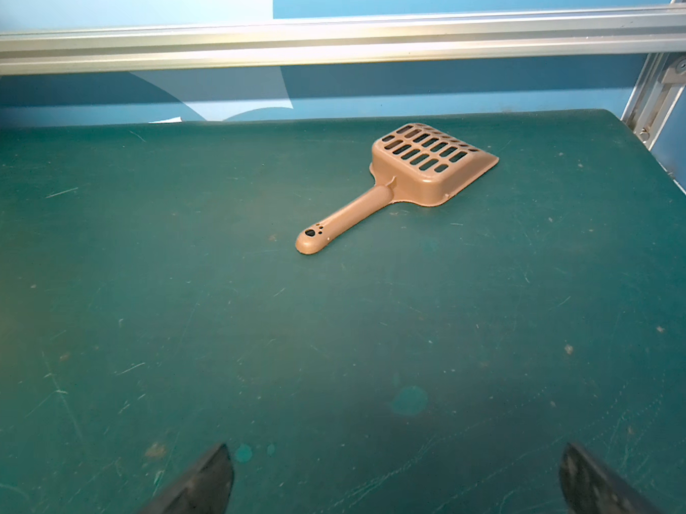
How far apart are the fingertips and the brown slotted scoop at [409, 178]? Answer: 23.8 centimetres away.
